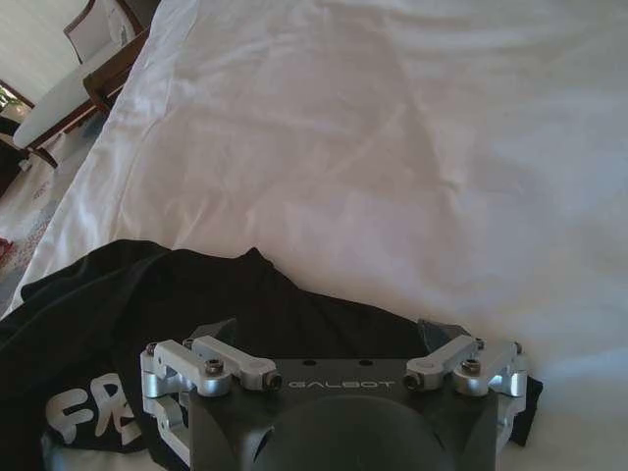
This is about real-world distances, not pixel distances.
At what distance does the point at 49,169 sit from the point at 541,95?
14.018ft

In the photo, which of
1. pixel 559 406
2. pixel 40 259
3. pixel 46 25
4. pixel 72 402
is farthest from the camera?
pixel 46 25

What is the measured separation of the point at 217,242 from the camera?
0.381 meters

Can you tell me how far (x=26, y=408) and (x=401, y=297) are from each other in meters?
0.308

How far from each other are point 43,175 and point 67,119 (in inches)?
32.27

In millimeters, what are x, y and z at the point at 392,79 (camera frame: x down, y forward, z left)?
(-161, 389, -85)

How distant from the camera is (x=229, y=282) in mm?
317

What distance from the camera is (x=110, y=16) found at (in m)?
2.797

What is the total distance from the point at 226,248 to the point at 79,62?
3.951m

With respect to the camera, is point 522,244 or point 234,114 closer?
point 522,244

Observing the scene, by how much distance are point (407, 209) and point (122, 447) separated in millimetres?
284

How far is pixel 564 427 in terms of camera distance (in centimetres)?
17.9

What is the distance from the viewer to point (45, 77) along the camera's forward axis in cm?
359.0

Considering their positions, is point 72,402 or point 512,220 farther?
point 72,402

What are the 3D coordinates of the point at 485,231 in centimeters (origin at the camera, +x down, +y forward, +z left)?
(-0.4, 24.8, -11.4)

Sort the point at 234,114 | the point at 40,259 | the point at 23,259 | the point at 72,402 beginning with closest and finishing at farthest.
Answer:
the point at 72,402 < the point at 234,114 < the point at 40,259 < the point at 23,259

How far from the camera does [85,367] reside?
12.17 inches

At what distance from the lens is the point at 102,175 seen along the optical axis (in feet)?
2.179

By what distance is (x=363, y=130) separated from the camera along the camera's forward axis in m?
0.370

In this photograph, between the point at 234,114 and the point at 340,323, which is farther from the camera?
the point at 234,114

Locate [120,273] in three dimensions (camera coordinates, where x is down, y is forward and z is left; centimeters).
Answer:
(3.3, 35.0, 17.3)

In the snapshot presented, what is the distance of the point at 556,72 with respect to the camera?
285mm

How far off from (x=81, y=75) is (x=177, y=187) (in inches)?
131.75
